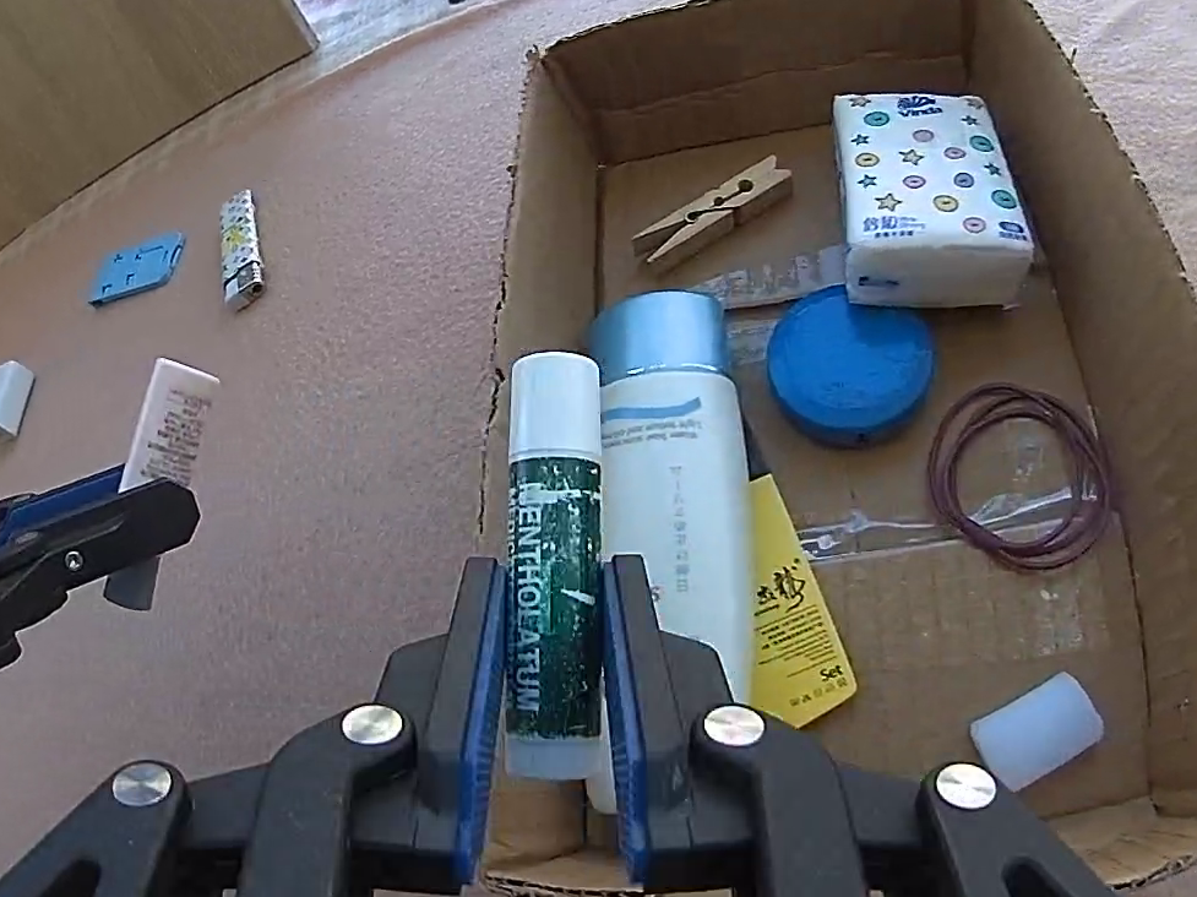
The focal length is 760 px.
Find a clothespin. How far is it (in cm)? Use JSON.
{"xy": [714, 216], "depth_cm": 24.2}
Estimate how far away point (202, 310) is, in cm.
36.6
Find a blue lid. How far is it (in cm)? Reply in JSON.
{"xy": [849, 363], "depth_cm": 20.2}
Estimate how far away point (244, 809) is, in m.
0.065
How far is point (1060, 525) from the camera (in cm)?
16.7
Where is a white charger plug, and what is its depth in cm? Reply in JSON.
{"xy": [6, 406], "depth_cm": 39.3}
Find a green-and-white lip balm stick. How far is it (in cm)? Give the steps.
Position in the image: (555, 516)
Edges: (506, 566), (600, 567)
Apparent span = sqrt((600 - 506)^2 + (567 - 566)^2) = 94 px
Actual span ≈ 1.4 cm
Depth = focal length * actual span / apparent span = 760 * 1.4 / 94 = 11.3 cm
